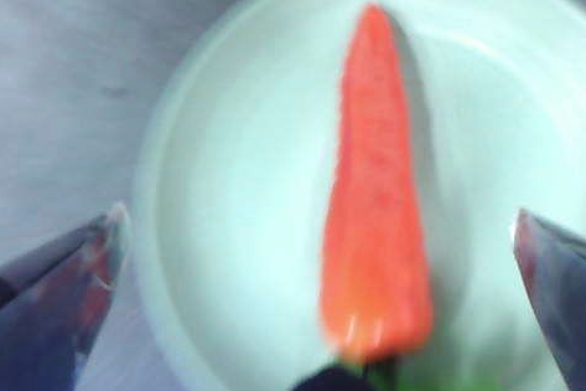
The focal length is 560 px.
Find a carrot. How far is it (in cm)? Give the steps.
Position in the image: (377, 193)
Opposite edges: (345, 58), (381, 358)
Apparent span = sqrt((381 - 345)**2 + (358 - 58)**2) = 302 px
Physical span ~ 11.2 cm
Depth = focal length * physical span / apparent span = 560 * 11.2 / 302 = 20.8 cm
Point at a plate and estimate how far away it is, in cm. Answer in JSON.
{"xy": [239, 180], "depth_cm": 24.8}
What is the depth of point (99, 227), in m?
0.118
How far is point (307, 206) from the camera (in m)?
0.236
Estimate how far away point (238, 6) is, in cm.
27.3
